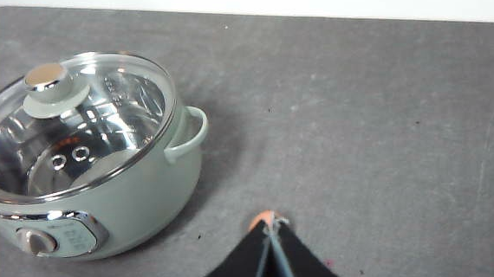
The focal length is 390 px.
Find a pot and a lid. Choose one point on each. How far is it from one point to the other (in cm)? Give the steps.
Pot: at (95, 141), depth ≈ 52.3 cm
Lid: at (83, 115), depth ≈ 50.5 cm
Gap across the image ≈ 3.4 cm
Depth gap = 52.3 - 50.5 = 1.8 cm
Distance = √(gap across the image² + depth gap²) = √(3.4² + 1.8²) = 3.8 cm
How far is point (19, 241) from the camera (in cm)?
39.0
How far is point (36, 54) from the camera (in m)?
0.778
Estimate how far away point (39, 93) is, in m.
0.394
